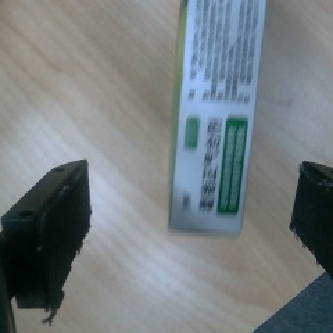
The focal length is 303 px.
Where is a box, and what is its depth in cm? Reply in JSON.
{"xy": [219, 110], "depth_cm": 10.7}
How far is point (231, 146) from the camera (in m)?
0.11
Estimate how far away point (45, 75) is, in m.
0.19
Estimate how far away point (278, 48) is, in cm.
19.2
